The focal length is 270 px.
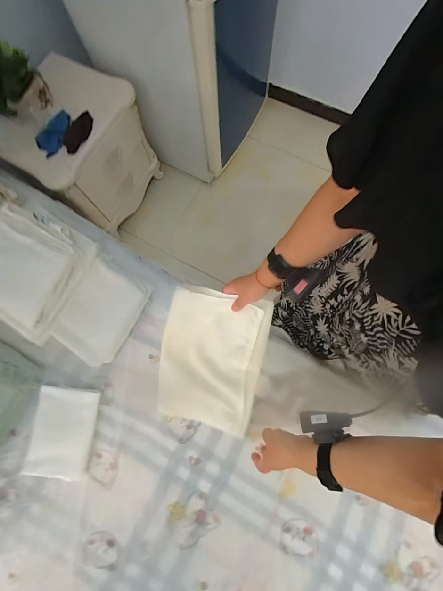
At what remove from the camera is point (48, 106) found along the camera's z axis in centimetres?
87.2

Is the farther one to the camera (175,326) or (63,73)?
(63,73)

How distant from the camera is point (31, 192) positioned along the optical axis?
2.723 ft

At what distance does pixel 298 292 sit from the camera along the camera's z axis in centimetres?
46.5

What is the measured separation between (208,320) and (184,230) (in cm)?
70.8

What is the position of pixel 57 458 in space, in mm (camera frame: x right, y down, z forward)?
(-404, 402, 654)

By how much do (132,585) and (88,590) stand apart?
0.331 feet

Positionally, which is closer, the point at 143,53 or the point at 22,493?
the point at 22,493

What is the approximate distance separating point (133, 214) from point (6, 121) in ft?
1.497

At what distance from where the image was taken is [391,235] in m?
0.279

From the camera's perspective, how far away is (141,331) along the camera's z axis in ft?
2.427

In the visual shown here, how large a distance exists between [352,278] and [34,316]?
0.785 metres

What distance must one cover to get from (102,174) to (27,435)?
0.854 metres

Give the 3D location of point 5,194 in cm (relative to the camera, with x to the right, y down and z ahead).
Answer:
(-61.2, -28.5, 75.3)

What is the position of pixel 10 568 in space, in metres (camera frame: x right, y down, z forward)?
(-0.491, 0.635, 0.619)

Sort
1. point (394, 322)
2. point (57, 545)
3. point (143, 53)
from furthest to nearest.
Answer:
point (143, 53) > point (57, 545) > point (394, 322)

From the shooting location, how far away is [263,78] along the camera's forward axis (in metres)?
1.273

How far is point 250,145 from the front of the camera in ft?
4.161

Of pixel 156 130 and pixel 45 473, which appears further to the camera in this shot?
pixel 156 130

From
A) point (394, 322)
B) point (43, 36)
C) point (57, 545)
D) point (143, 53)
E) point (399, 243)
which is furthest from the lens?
point (43, 36)

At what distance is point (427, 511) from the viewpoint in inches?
10.82

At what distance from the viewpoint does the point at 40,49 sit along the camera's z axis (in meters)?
1.008

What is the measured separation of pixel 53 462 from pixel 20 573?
246 millimetres
